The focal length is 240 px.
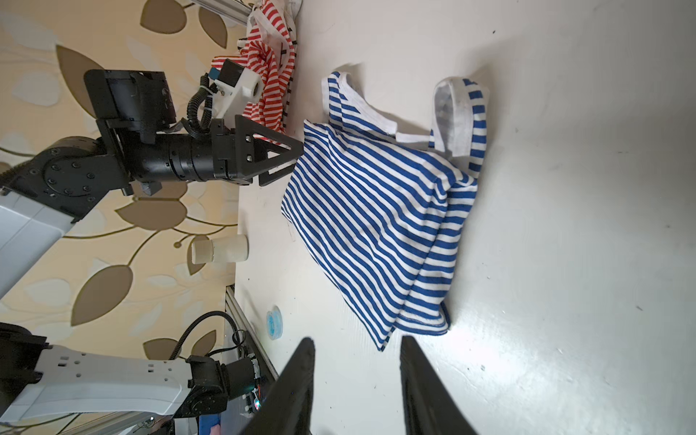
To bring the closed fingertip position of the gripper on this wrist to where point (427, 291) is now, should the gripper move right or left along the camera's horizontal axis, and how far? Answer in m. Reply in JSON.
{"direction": "right", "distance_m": 0.060}

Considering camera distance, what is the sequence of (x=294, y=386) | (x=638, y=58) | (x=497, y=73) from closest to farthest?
(x=294, y=386), (x=638, y=58), (x=497, y=73)

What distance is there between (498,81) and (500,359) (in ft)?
0.592

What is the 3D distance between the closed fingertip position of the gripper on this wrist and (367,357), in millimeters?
203

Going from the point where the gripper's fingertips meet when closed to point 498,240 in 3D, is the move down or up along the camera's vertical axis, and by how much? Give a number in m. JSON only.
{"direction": "up", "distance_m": 0.032}

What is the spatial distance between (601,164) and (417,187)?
0.347 ft

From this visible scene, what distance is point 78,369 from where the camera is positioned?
13.47 inches

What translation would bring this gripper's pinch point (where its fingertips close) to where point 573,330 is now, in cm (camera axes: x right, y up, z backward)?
(12.7, -1.3, -4.5)

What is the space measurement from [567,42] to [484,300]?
0.159 metres

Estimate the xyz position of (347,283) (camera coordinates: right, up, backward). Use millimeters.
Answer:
(-8, -74, -269)

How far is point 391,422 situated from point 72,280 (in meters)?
0.761

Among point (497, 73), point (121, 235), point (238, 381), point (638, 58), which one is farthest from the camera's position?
point (121, 235)

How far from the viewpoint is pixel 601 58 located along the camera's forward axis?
130 mm

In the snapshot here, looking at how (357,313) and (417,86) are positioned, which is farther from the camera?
(357,313)

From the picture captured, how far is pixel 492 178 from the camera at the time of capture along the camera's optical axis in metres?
0.171

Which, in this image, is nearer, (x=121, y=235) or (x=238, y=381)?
(x=238, y=381)

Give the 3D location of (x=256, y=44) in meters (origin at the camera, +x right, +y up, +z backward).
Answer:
(-0.154, 0.247, -0.382)

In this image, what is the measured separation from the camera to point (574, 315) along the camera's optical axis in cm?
13.9

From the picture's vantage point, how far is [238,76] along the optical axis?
0.997 feet

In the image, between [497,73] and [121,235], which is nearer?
[497,73]

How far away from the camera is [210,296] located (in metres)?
0.760

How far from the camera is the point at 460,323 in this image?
189 millimetres

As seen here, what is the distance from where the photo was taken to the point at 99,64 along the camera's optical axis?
0.535 meters

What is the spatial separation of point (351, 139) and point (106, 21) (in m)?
0.678

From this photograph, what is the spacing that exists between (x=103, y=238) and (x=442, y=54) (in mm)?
794

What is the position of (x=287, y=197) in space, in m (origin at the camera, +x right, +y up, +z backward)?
(-0.097, 0.021, -0.354)

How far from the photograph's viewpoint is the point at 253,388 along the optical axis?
68 mm
